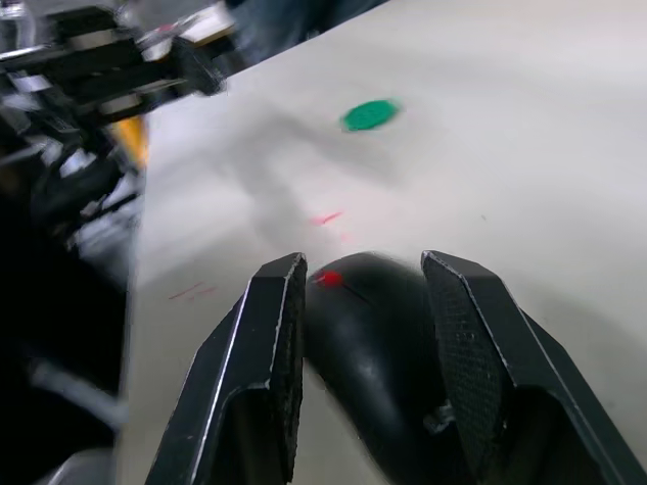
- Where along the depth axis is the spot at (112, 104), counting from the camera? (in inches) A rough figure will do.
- It's 10 inches away.
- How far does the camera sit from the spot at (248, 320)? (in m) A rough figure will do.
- Its depth is about 0.07 meters.
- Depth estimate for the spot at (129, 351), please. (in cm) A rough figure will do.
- I'd say 22 centimeters.
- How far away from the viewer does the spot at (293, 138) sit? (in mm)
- I'd estimate 359 millimeters.
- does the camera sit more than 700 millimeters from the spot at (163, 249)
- No.
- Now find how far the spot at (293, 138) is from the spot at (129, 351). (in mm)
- They're about 223 millimeters apart.
